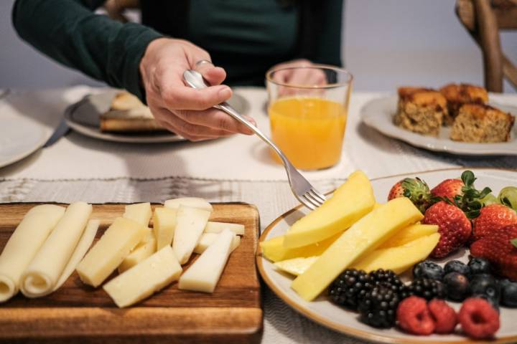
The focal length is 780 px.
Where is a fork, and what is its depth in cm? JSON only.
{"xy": [291, 170], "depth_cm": 68.2}
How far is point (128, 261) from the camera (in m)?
0.581
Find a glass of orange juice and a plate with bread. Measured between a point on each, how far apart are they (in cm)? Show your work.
Glass of orange juice: pixel (309, 113), depth: about 79.4 cm
Plate with bread: pixel (123, 118), depth: about 81.7 cm
Offset in the image plane: about 19.4 cm
Depth offset = 81.7 - 79.4 = 2.3 cm
Distance = sqrt(offset in the image plane^2 + depth offset^2) = sqrt(19.4^2 + 2.3^2) = 19.5 cm
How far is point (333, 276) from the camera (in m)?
0.556
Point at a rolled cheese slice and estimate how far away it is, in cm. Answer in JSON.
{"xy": [55, 251], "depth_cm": 57.9}
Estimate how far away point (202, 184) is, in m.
0.754
